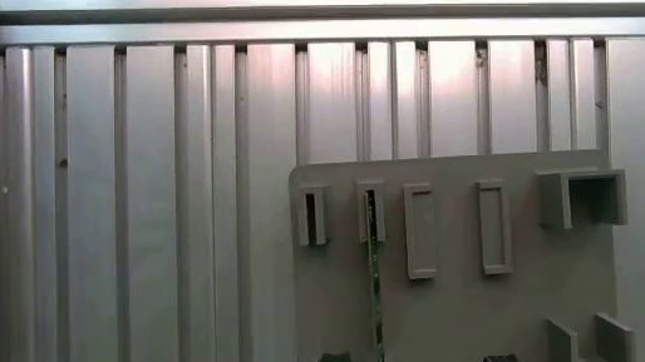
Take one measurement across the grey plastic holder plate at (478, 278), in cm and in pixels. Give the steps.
Actual span ≈ 20.5 cm
Edge pixels: (298, 324), (615, 308)
Apparent span = sqrt((615 - 298)^2 + (324 - 308)^2) = 317 px
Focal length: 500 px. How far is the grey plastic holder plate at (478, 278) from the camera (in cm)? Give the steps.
Depth = focal length * actual span / apparent span = 500 * 20.5 / 317 = 32.3 cm
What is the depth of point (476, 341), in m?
0.318
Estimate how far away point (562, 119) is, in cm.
33.0
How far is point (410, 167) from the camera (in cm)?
31.9
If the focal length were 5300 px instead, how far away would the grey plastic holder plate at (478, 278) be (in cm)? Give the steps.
Depth = focal length * actual span / apparent span = 5300 * 20.5 / 317 = 342.7 cm
